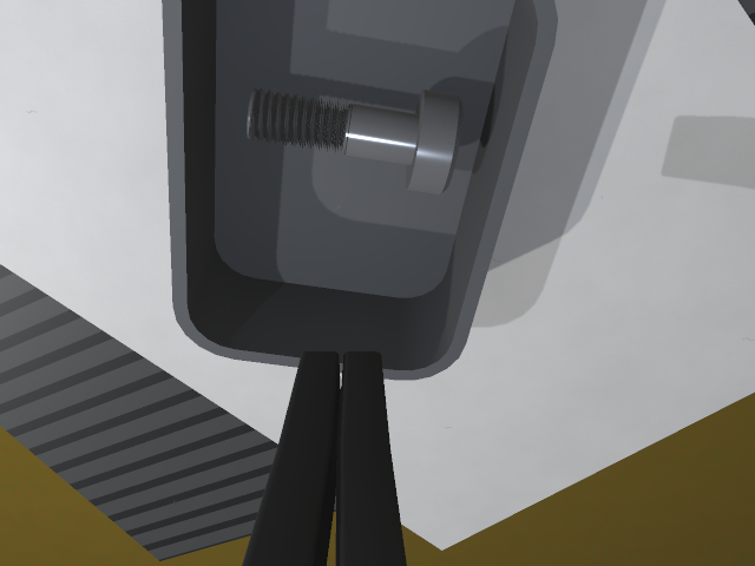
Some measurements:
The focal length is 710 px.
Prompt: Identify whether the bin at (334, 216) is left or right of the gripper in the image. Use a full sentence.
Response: Horizontally, the bin at (334, 216) is offset from the gripper to the left.

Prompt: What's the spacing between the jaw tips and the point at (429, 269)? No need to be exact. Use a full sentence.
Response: From the fingertips, the distance to the point at (429, 269) comes to 174 mm.

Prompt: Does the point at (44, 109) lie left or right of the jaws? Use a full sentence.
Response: Measured against the claw, the point at (44, 109) lies left.

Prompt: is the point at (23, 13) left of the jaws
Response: yes

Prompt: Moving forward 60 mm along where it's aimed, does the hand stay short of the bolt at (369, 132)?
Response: yes

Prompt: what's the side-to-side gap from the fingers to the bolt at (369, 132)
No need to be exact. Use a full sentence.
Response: The side offset from the fingertips to the bolt at (369, 132) works out to 4 mm right.

